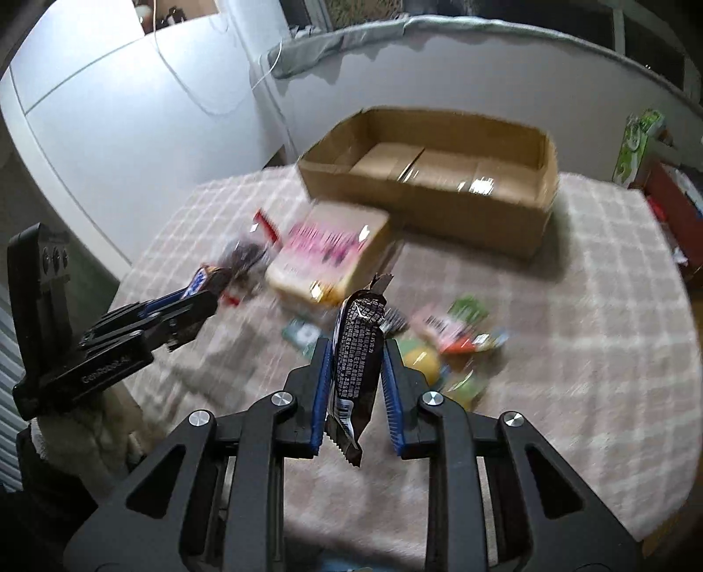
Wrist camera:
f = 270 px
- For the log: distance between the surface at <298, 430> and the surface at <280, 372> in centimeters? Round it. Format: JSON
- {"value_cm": 14}
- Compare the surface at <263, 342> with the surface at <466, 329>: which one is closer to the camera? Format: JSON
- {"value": "surface at <466, 329>"}
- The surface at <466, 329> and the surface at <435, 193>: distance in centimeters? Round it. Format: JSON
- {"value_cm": 11}
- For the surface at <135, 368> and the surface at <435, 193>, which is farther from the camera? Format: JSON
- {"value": "surface at <435, 193>"}
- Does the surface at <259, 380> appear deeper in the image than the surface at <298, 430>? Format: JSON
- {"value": true}
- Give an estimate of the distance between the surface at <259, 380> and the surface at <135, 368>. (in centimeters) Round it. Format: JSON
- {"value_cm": 11}
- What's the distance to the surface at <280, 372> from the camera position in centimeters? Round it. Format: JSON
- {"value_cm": 20}
